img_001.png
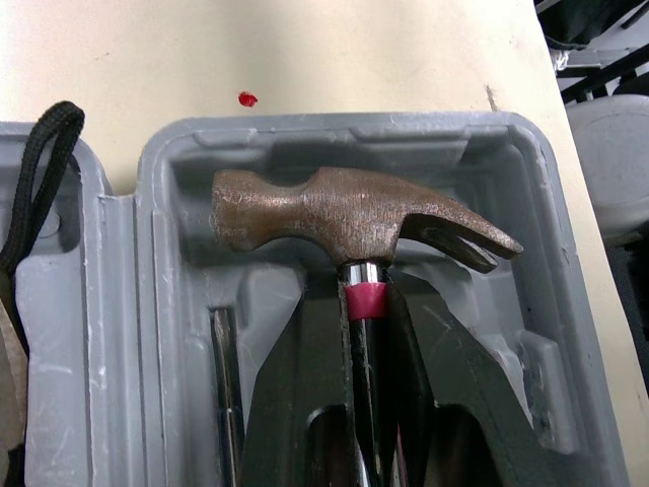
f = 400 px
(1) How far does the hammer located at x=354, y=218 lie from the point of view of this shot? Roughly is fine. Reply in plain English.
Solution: Around 10 centimetres.
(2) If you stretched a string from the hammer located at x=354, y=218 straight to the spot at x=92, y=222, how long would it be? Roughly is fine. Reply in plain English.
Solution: I get 6 centimetres.
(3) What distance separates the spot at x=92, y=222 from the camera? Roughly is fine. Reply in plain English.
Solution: Approximately 9 centimetres.
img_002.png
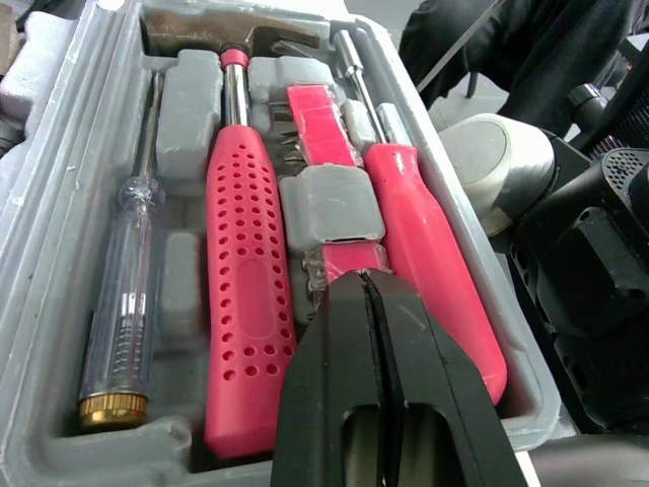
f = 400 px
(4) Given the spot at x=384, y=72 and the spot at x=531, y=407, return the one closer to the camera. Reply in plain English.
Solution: The spot at x=531, y=407 is closest.
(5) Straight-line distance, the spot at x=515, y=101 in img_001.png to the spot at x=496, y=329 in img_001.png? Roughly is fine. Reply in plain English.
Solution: Roughly 9 centimetres in a straight line.
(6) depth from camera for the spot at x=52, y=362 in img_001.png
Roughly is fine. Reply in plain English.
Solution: About 9 centimetres from the camera.
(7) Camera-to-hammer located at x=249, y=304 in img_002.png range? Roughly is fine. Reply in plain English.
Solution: Around 10 centimetres.
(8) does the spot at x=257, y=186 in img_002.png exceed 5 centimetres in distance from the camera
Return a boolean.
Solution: True
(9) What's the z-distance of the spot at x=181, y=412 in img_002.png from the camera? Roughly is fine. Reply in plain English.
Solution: It's about 9 centimetres away.
